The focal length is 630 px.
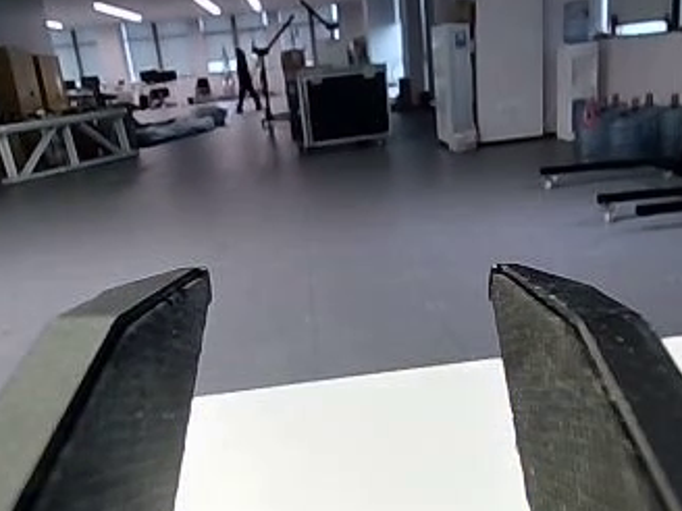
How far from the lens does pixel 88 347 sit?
70mm

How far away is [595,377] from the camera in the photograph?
0.065m

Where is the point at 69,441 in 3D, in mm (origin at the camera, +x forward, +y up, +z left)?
(61, -18, 26)

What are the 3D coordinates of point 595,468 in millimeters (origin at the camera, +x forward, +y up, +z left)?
(66, -22, -27)

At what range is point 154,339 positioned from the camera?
0.266ft

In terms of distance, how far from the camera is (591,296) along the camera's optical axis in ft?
0.249

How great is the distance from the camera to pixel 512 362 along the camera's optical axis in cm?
9.2

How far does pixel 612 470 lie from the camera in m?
0.062

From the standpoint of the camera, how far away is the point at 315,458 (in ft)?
1.430

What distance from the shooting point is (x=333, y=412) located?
0.488 meters

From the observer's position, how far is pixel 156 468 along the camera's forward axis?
0.083 m

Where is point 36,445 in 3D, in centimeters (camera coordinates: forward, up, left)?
(6.0, -1.8, 2.8)
